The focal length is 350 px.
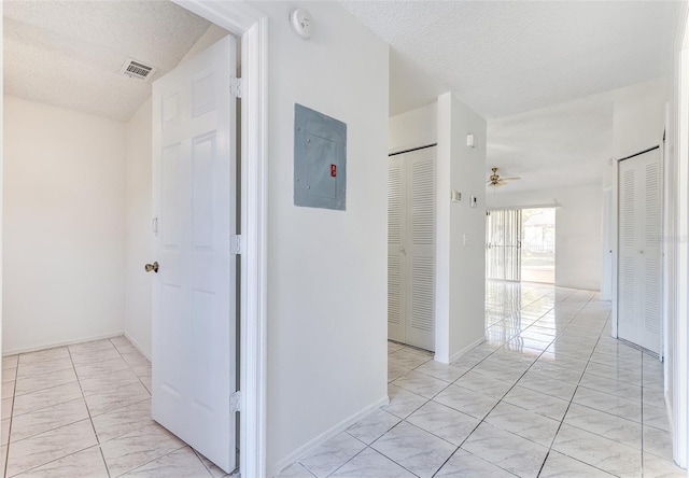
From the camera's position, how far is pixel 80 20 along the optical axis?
2211mm

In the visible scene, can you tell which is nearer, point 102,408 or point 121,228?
point 102,408

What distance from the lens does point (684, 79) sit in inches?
67.7

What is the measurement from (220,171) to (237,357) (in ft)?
3.06

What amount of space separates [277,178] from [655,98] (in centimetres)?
365

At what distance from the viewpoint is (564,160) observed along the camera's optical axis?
578 centimetres

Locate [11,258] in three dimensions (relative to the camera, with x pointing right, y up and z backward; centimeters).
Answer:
(-325, -19, -338)

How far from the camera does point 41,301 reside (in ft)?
11.6

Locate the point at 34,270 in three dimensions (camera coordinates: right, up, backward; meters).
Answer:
(-3.14, -0.32, -3.51)

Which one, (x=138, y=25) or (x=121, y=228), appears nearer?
(x=138, y=25)

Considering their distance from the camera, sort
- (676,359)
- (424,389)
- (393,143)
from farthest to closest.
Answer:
(393,143)
(424,389)
(676,359)

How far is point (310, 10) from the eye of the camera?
6.13 ft

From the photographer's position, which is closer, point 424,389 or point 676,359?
point 676,359

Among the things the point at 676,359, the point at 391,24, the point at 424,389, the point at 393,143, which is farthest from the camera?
the point at 393,143

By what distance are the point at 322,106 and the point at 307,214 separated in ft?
2.05

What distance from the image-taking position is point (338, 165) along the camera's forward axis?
203 centimetres

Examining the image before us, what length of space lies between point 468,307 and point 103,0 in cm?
367

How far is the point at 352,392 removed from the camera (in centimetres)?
214

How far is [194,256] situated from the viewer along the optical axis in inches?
72.8

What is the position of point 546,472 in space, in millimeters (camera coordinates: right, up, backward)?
(1000, -1155, -1717)

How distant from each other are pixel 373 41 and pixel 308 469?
2529 millimetres

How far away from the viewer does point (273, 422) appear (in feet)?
5.64

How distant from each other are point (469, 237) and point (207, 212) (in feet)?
8.51
